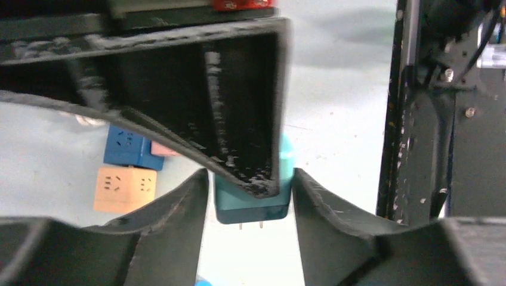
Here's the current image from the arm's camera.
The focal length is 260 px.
Suppose the image is mirrored top-to-bottom; is the orange socket cube at (x=124, y=189) then positioned lower in it than the blue socket cube at (x=125, y=146)?
no
If this photo is mirrored horizontally, which side of the teal plug at (x=250, y=208) will the blue socket cube at (x=125, y=146) be on, left or right?
right
With y growing downward, would a filter keeping objects whose y is smaller than the y of the orange socket cube at (x=124, y=189) keep the blue socket cube at (x=125, y=146)?
yes
If the two objects switched spots, which would shift right in the camera's view, the teal plug at (x=250, y=208) or the orange socket cube at (x=124, y=189)?
the orange socket cube
Would the blue socket cube at (x=125, y=146) need a longer hook than the teal plug at (x=250, y=208) to pull it in to the camera?
yes
